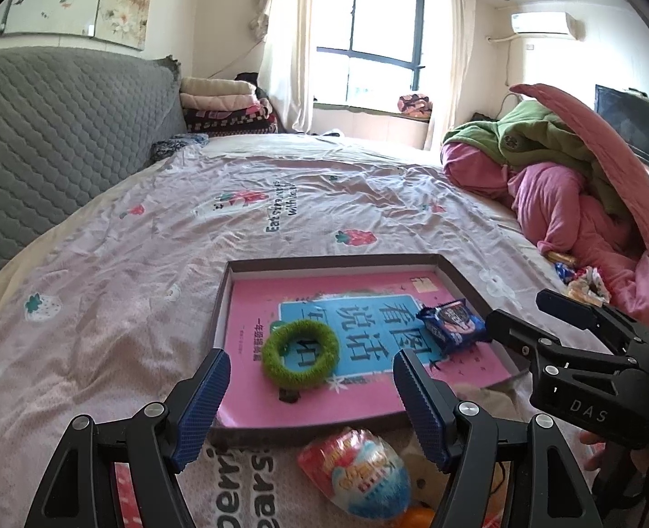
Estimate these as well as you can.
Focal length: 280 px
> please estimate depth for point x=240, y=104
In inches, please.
61.1in
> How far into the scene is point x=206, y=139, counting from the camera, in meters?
1.307m
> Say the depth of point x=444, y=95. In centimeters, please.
237.0cm
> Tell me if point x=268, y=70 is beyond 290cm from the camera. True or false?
False
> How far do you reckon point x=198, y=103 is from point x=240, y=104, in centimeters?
28.0cm
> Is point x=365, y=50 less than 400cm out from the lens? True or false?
True
